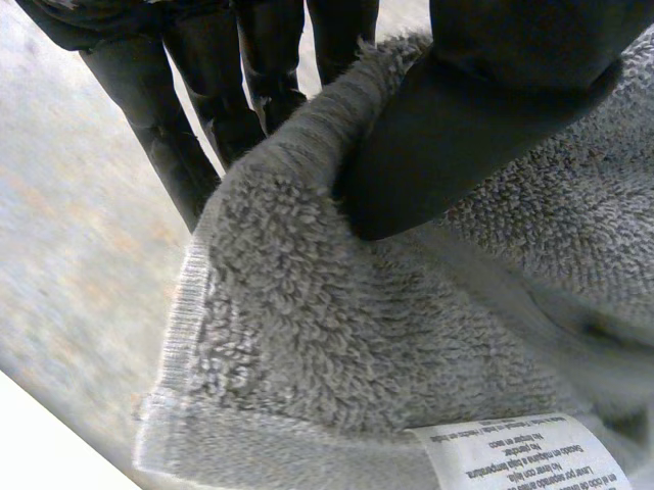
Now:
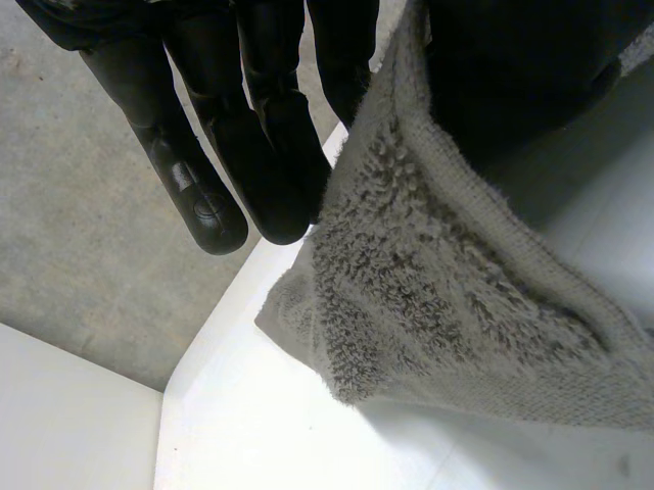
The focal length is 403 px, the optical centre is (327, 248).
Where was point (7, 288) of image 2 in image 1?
[103, 413]
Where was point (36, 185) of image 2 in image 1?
[149, 326]
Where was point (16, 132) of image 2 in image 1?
[147, 283]
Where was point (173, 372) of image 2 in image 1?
out of view
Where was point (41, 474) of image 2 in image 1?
out of view
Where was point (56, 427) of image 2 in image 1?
out of view
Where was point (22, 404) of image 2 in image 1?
out of view
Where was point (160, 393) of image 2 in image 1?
out of view
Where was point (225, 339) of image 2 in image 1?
out of view
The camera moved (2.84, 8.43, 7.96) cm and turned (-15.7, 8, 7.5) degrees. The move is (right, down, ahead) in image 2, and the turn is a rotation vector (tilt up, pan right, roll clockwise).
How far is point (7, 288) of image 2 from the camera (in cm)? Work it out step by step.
Same point in image 1: (103, 413)
Lens distortion: small
Corrected for the turn = (103, 413) rotated by (15.7, -8, -7.5) degrees = (63, 334)
Disparity in x = 63 - 7 = 56 px
Pixels from centre = 63 - 327 = -264 px
Depth = (focal length · move right - pixels from centre · move ahead) / disparity = (403 · 2.84 - (-264) · 7.96) / 56 = (1144.52 - (-2101.44)) / 56 = 3245.96 / 56 = 58.0 cm
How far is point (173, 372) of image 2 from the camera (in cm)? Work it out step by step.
Same point in image 1: out of view, so can't triangulate
Depth ≈ 65.9 cm
